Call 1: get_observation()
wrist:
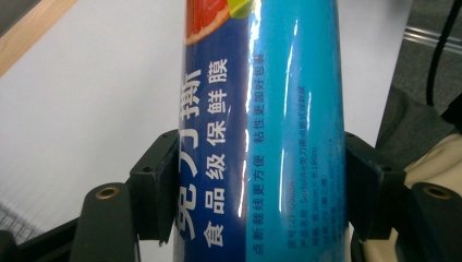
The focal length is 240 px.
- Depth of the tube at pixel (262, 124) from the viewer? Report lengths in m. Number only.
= 0.065
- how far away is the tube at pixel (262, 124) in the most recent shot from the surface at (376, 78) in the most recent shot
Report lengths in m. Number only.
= 0.298
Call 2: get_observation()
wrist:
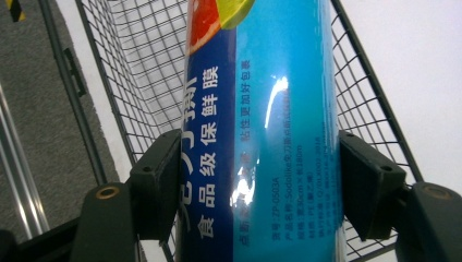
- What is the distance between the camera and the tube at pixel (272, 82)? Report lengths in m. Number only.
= 0.068
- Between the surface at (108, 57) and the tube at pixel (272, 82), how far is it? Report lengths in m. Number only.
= 0.143
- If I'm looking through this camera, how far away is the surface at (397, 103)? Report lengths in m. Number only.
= 0.205
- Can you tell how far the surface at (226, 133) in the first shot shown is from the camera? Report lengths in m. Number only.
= 0.067
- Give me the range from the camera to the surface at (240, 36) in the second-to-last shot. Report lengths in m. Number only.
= 0.069
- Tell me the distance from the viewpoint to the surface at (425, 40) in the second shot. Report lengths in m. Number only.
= 0.210
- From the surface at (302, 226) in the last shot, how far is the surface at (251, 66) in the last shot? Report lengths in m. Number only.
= 0.047
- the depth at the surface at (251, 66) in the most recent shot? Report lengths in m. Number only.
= 0.069
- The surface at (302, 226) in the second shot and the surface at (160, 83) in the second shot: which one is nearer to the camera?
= surface at (302, 226) in the second shot
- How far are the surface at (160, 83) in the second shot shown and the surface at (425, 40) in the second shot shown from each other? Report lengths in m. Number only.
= 0.242
